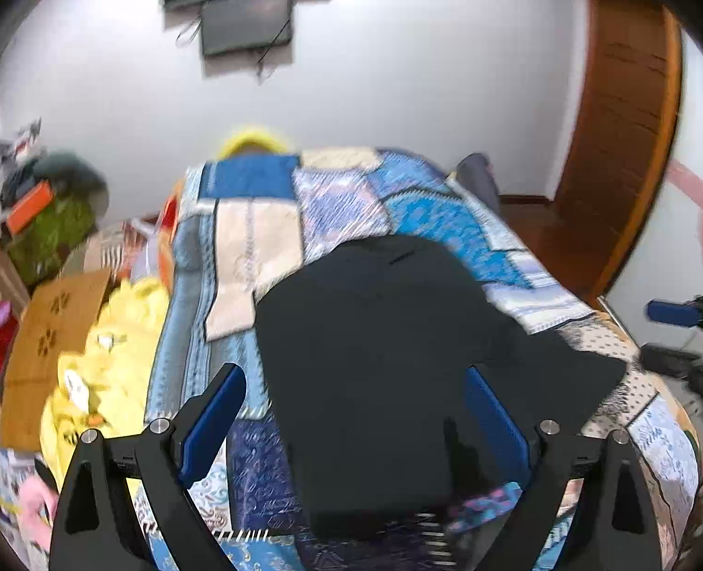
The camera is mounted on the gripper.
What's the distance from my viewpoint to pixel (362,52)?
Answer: The range from the camera to pixel (362,52) is 990 millimetres.
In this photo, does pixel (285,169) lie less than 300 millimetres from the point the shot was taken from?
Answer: No.
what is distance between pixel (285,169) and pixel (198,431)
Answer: Measured in 3D, the distance from pixel (285,169) to pixel (198,431) is 639 millimetres.
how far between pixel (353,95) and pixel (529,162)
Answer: The real-world distance between pixel (353,95) and pixel (529,162) is approximately 1321 millimetres.
